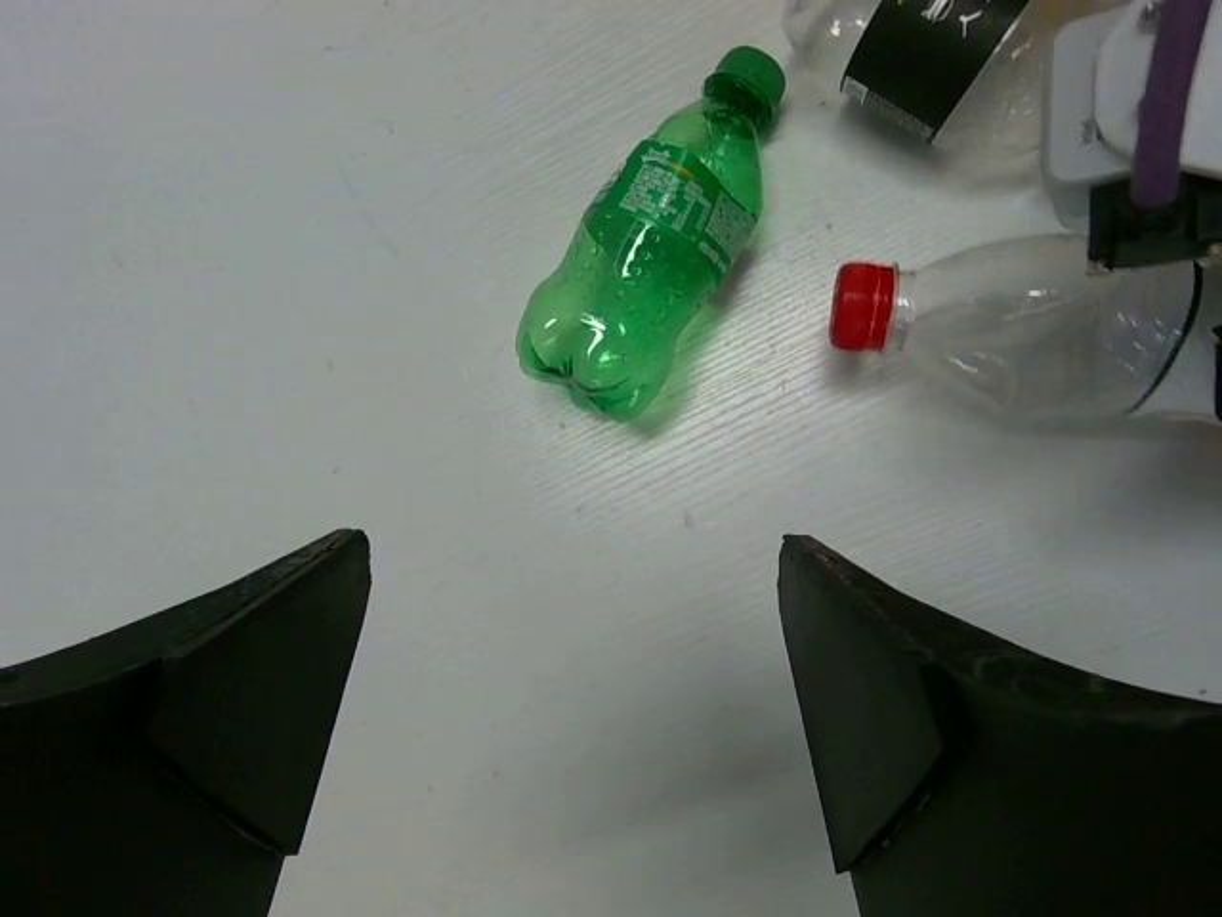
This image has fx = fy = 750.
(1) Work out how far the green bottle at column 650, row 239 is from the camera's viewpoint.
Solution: 27.7 cm
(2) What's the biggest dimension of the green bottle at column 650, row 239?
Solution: 15.8 cm
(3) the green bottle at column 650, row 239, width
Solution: 5.9 cm
